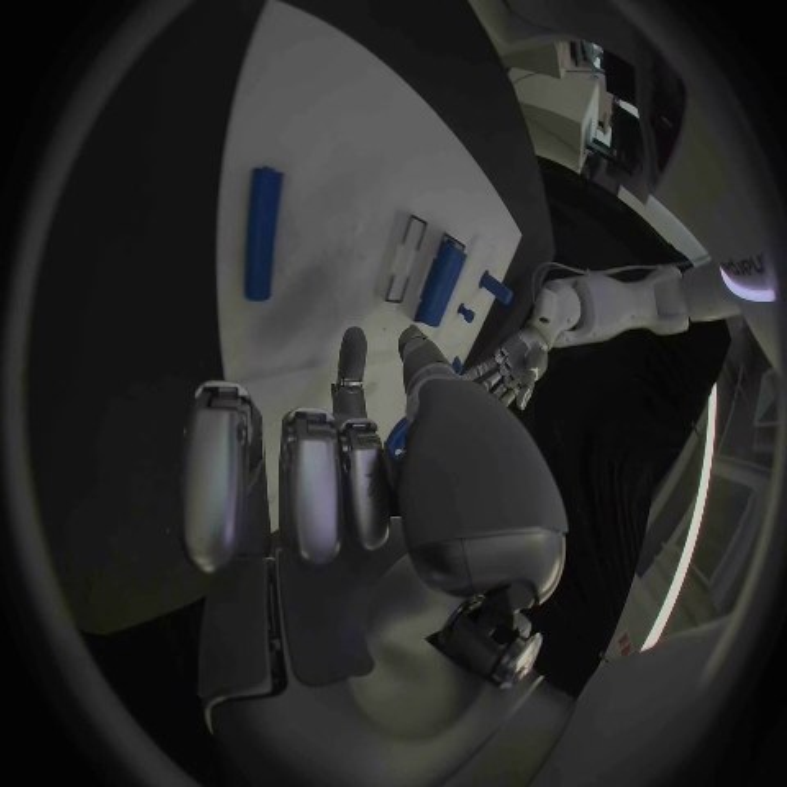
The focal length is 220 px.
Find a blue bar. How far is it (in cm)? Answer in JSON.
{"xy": [266, 184], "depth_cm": 6.8}
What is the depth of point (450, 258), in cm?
16.1
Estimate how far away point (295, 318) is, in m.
0.13
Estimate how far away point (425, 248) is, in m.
0.16
